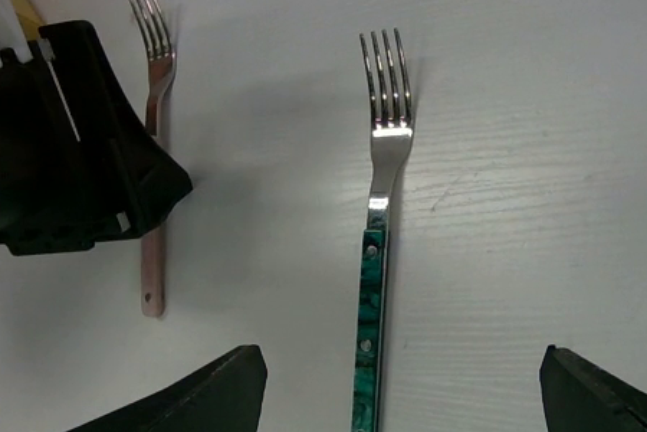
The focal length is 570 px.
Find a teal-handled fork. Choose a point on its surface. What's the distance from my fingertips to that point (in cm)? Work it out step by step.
Where the fingertips would meet: at (399, 359), depth ~ 14.9 cm
Teal-handled fork: at (393, 113), depth ~ 29.2 cm
Forward = object depth - fingertip depth = 29.2 - 14.9 = 14.3 cm
Right of the fingertips ~ -0.3 cm
Down from the fingertips ~ -10.7 cm
Total distance = sqrt(forward**2 + right**2 + down**2) = sqrt(14.3**2 + (-0.3)**2 + (-10.7)**2) = 17.9 cm
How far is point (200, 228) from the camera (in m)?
0.35
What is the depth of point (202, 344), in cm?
33.8
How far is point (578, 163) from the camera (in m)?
0.25
